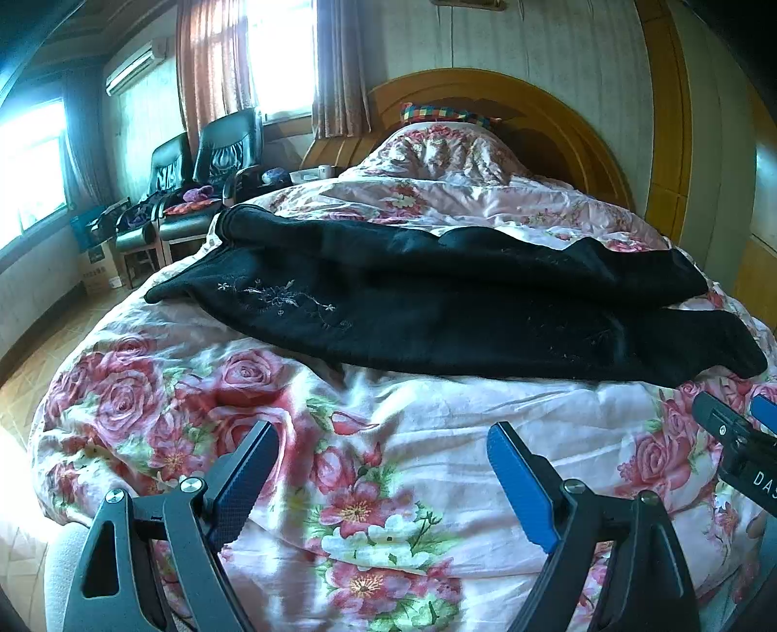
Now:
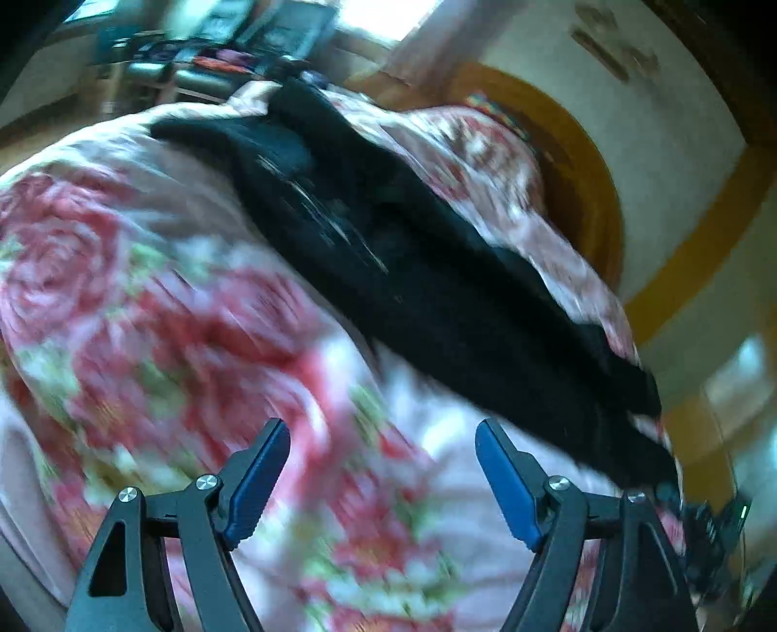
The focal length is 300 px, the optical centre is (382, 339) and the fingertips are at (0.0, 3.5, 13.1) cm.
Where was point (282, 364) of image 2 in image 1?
[267, 401]
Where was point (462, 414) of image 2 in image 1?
[413, 386]
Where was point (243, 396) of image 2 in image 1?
[246, 427]
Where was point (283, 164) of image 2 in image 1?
[235, 279]
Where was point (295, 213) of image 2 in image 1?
[252, 309]
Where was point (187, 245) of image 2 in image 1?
[197, 357]
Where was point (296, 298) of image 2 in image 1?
[268, 359]
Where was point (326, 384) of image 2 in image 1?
[292, 403]
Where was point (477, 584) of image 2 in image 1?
[467, 531]
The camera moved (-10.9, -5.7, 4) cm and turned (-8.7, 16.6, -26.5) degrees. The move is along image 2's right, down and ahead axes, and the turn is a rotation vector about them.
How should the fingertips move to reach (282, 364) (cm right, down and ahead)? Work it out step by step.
In image 1: (267, 401)
Lens distortion: too large to triangulate
Depth by eye ≈ 15.7 cm
Right of the camera ≈ -5.4 cm
Down from the camera ≈ 1.4 cm
From the fingertips = (right, down, depth) − fingertips = (-5.4, 1.4, 15.7) − (0.0, 3.5, 13.1) = (-5.4, -2.1, 2.6) cm
Is that point where the fingertips would close? no
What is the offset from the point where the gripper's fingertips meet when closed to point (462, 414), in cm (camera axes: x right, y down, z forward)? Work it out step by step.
In image 1: (413, 386)
Lens distortion: small
Without the rotation = (413, 386) rotated by (8.7, -16.6, 26.5) degrees = (314, 331)
Disparity in x = 314 − 462 = -148 px
Pixels from centre = 314 − 382 = -68 px
Depth = (focal length × move right − pixels from centre × move ahead) ÷ disparity = (300 × (-10.9) − (-68) × 4) ÷ (-148) = (-3270 − (-272)) ÷ (-148) = -2998 ÷ (-148) = 20.3 cm
Right of the camera ≈ 5.7 cm
Down from the camera ≈ 5.3 cm
From the fingertips = (right, down, depth) − fingertips = (5.7, 5.3, 20.3) − (0.0, 3.5, 13.1) = (5.7, 1.8, 7.2) cm
Is that point where the fingertips would close? no
